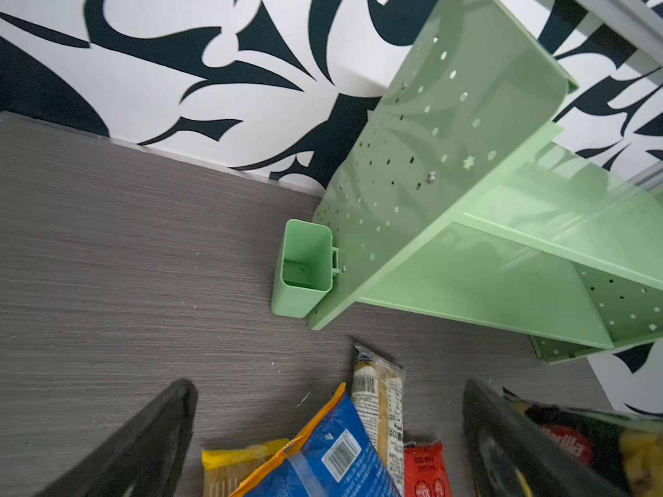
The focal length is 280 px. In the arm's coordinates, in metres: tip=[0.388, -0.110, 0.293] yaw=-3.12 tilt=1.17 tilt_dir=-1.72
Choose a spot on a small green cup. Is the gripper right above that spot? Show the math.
Small green cup: at (308, 261)
Going straight down, the gripper lands at: (224, 449)
Error right in the picture: about 0.075 m
Error up in the picture: about 0.221 m
Picture right, in the arm's axes = (cos(yaw), sin(yaw)) = (cos(-3.12), sin(-3.12)) = (-1.000, -0.022)
Picture up, in the arm's axes = (-sin(yaw), cos(yaw)) = (0.022, -1.000)
Move = error right * picture right + error up * picture up = 0.075 * (-1.000, -0.022) + 0.221 * (0.022, -1.000) = (-0.070, -0.223) m
Target = tip + move = (0.388, -0.110) + (-0.070, -0.223) = (0.318, -0.333) m
Distance to move = sqrt((-0.070)^2 + (-0.223)^2) = 0.234 m
Lined up (within 0.02 m)? 0.234 >= 0.02, so no
